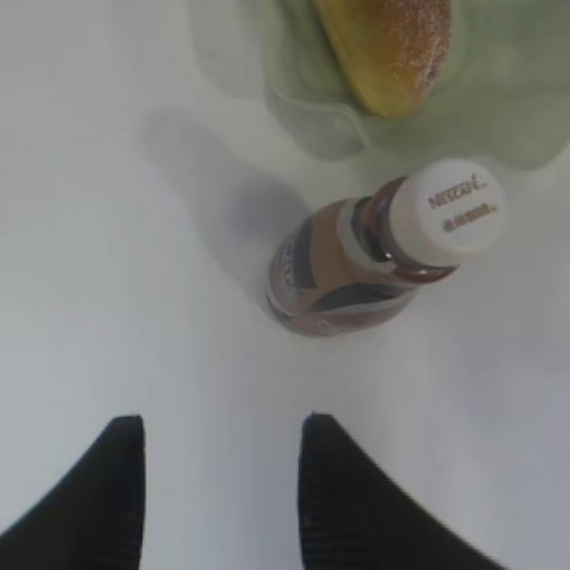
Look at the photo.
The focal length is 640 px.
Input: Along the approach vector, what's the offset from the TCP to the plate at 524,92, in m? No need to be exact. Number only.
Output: 0.29
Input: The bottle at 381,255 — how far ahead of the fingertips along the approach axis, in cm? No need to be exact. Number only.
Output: 11
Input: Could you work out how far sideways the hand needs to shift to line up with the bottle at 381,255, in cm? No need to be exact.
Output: 6 right
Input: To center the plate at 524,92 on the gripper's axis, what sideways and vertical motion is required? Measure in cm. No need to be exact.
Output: 18 right, 5 up
